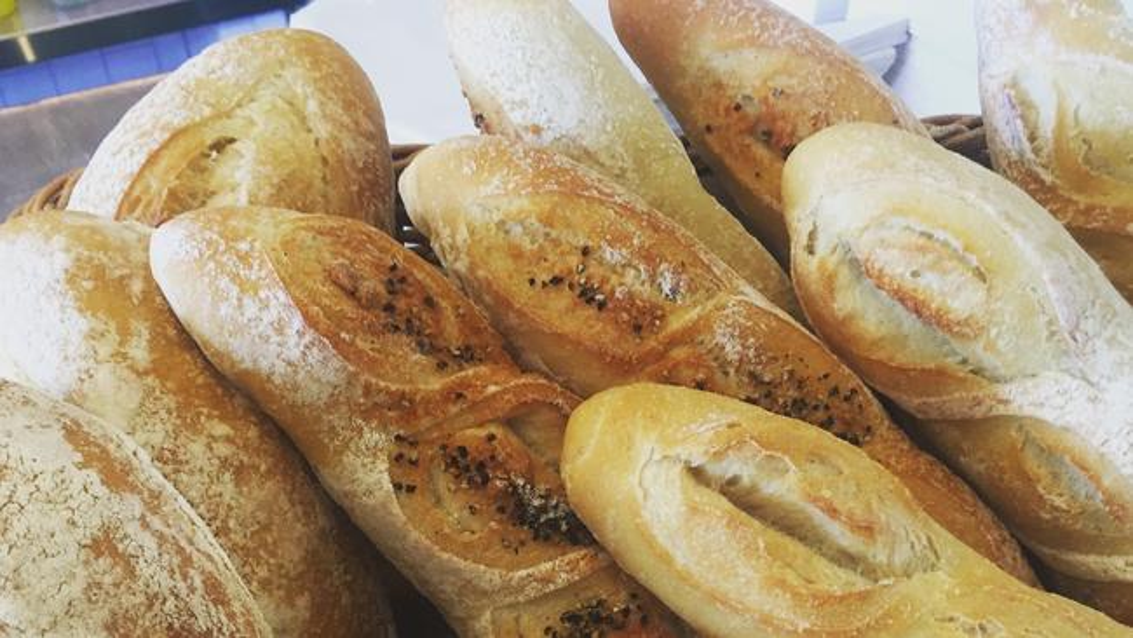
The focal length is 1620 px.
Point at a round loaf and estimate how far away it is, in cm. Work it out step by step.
Position in the image: (250, 138)
Edges: (89, 162), (382, 117)
Apparent size = sqrt((382 - 89)^2 + (162 - 117)^2) = 296 px
True size: about 11.0 cm
Distance from the camera = focal length * true size / apparent size = 1620 * 11.0 / 296 = 60.2 cm
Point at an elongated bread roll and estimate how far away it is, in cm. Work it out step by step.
Position in the image: (647, 309)
Edges: (412, 168), (1029, 570)
Apparent size = sqrt((1029 - 412)^2 + (570 - 168)^2) = 736 px
True size: about 25.1 cm
Distance from the camera = focal length * true size / apparent size = 1620 * 25.1 / 736 = 55.2 cm
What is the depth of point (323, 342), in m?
0.50
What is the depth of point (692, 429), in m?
0.50
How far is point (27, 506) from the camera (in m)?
0.41
